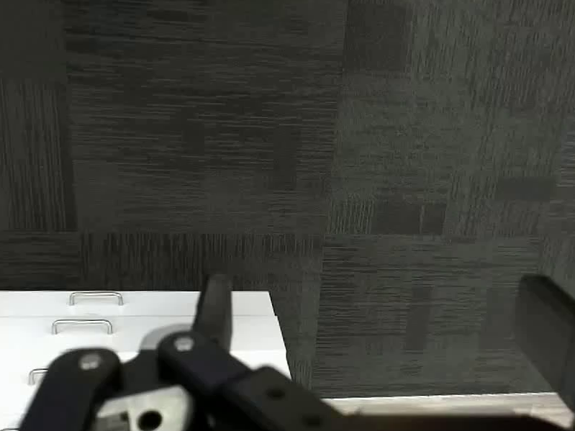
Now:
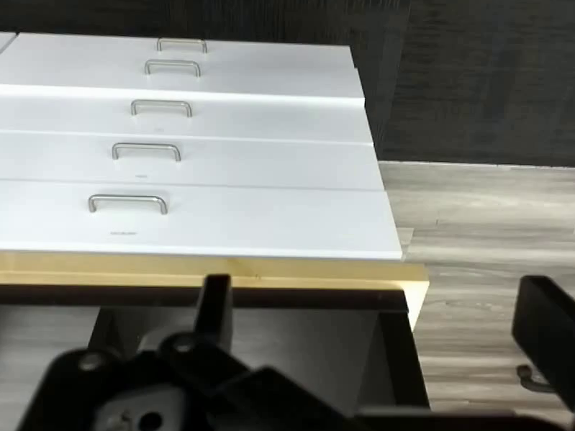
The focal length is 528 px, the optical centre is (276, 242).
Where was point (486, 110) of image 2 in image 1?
[408, 342]
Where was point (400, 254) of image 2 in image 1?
out of view
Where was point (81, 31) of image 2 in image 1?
out of view
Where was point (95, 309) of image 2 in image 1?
out of view
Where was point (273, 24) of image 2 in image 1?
[193, 272]
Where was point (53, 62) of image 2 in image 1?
out of view
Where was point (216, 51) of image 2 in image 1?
[132, 303]
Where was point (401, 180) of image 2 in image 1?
hidden
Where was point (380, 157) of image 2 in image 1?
hidden
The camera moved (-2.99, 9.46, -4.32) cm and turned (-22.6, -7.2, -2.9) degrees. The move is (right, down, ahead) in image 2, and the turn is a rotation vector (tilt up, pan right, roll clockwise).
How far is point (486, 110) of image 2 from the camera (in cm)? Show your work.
In image 1: (408, 342)
Lens distortion: small
With the camera's turn undone = (408, 342) rotated by (22.6, 7.2, 2.9) degrees = (482, 139)
Disparity in y = 139 - 110 = 29 px
Pixels from centre = 139 - 242 = -103 px
Depth = (focal length × move down - pixels from centre × move ahead) / disparity = (528 × 9.46 - (-103) × (-4.32)) / 29 = (4994.88 - 444.96) / 29 = 4549.92 / 29 = 156.9 cm
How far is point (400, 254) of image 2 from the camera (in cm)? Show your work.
In image 1: out of view, so can't triangulate
Depth by eye ≈ 72.8 cm
